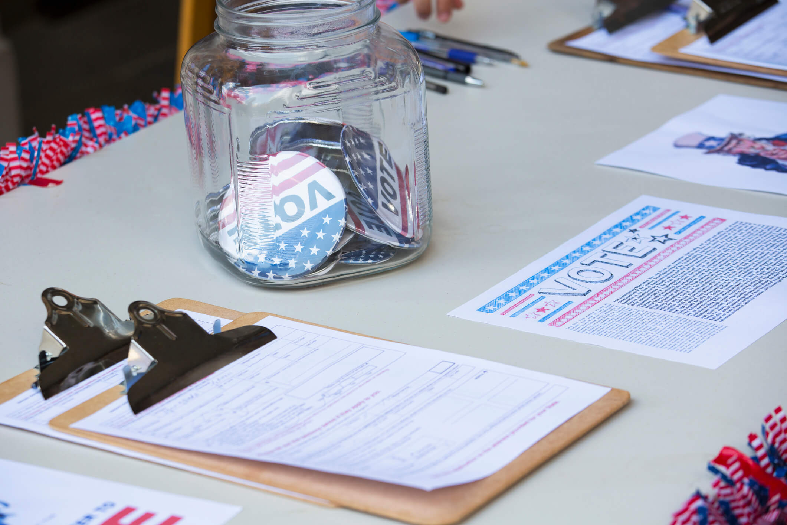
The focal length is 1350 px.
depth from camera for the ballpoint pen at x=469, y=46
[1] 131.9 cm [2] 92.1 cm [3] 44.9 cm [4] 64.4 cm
1
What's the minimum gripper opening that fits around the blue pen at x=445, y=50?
1.1 cm.
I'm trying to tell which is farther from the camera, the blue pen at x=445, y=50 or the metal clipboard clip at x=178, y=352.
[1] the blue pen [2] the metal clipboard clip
1
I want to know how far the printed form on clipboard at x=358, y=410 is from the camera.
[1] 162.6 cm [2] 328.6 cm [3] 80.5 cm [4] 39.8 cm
3
